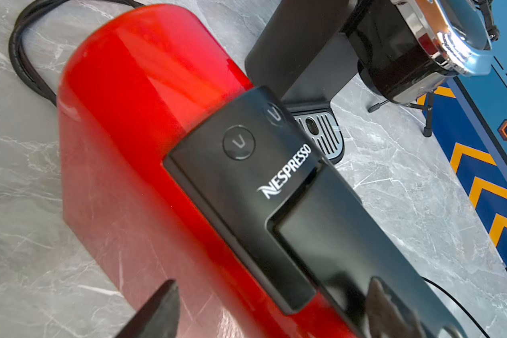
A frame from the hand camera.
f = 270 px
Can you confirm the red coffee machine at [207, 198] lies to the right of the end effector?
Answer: Nope.
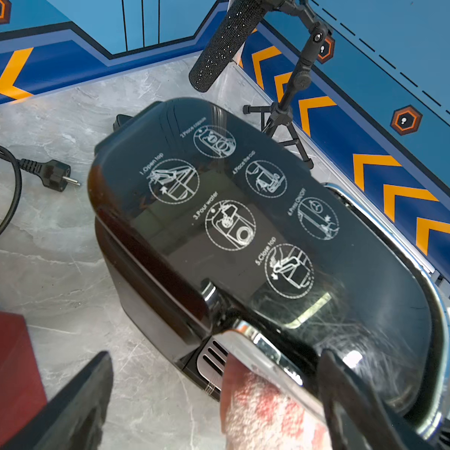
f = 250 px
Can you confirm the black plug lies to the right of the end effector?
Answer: Nope.
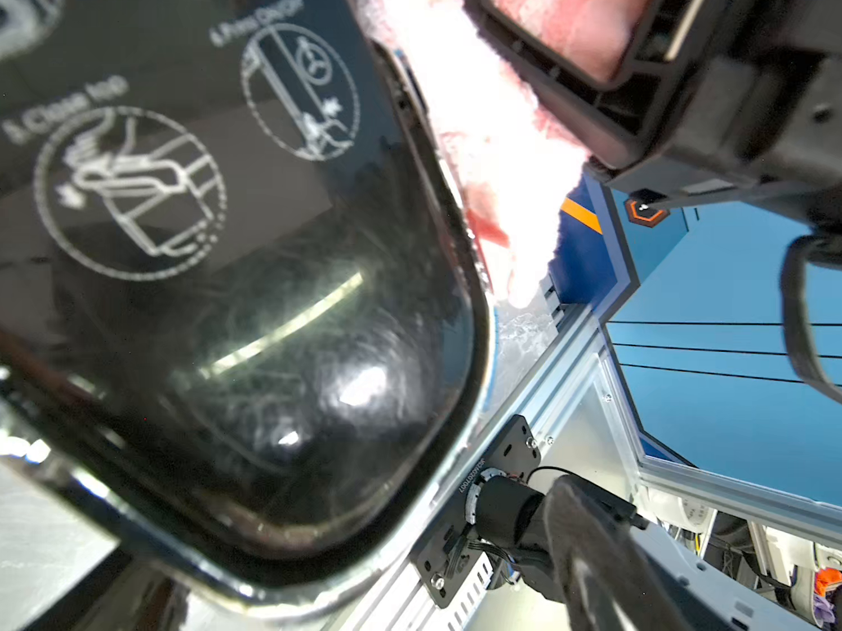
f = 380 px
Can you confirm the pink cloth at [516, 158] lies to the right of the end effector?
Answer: Yep.
